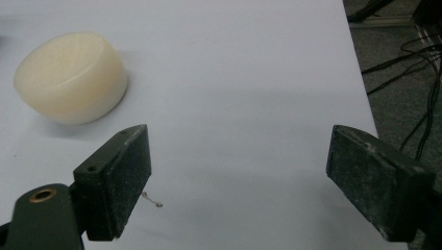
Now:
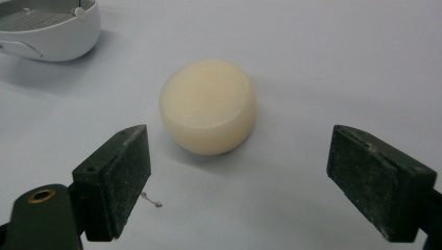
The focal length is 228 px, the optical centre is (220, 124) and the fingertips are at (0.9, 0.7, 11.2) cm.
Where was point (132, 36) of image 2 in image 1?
[28, 37]
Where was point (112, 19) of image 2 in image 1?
[9, 25]
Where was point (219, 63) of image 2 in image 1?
[80, 33]
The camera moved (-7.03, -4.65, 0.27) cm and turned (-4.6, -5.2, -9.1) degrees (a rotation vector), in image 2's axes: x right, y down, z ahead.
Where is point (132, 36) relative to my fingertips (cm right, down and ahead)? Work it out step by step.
Same point in image 1: (28, 37)
Lens distortion: small
With the camera's turn undone = (28, 37) rotated by (4.6, 5.2, 9.1) degrees = (71, -5)
Parallax in x = 71 − 132 = -61 px
Pixels from centre = 71 − 220 = -149 px
Depth = (focal length × move right − pixels from centre × move ahead) ÷ parallax = (228 × (-7.03) − (-149) × 0.27) ÷ (-61) = (-1602.84 − (-40.23)) ÷ (-61) = -1562.61 ÷ (-61) = 25.6 cm
Right of the camera = (x − centre x) × depth ÷ focal length = (132 − 220) × 25.6 ÷ 228 = -9.9 cm
Down from the camera = (y − centre y) × depth ÷ focal length = (36 − 124) × 25.6 ÷ 228 = -9.9 cm
Offset = (right, down, depth) − fingertips = (-9.9, -9.9, 25.6) − (0.9, 0.7, 11.2) = (-10.8, -10.6, 14.4) cm
Would closing now pinch that exact spot? no
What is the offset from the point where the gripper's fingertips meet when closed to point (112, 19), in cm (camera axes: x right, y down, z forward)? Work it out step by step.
Same point in image 1: (9, 25)
Lens distortion: small
With the camera's turn undone = (9, 25) rotated by (4.6, 5.2, 9.1) degrees = (55, -19)
Parallax in x = 55 − 112 = -57 px
Pixels from centre = 55 − 220 = -165 px
Depth = (focal length × move right − pixels from centre × move ahead) ÷ parallax = (228 × (-7.03) − (-165) × 0.27) ÷ (-57) = (-1602.84 − (-44.55)) ÷ (-57) = -1558.29 ÷ (-57) = 27.3 cm
Right of the camera ≈ -13.2 cm
Down from the camera ≈ -12.9 cm
Offset = (right, down, depth) − fingertips = (-13.2, -12.9, 27.3) − (0.9, 0.7, 11.2) = (-14.1, -13.6, 16.1) cm
Would closing now pinch that exact spot? no
